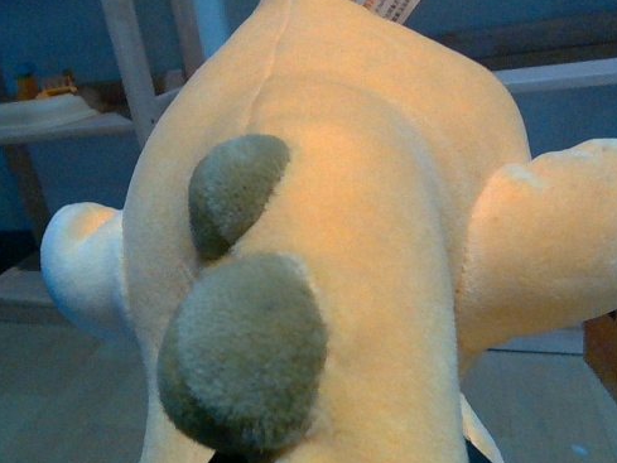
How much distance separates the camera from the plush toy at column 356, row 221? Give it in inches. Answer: Its depth is about 2.7 inches.
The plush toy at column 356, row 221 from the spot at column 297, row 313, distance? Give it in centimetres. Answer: Straight line: 1.6 centimetres.
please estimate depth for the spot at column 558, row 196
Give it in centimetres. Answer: About 11.5 centimetres from the camera.
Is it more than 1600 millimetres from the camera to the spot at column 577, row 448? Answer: no
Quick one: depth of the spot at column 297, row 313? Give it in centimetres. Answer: 6.1 centimetres, roughly.
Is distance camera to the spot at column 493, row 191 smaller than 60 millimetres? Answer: no
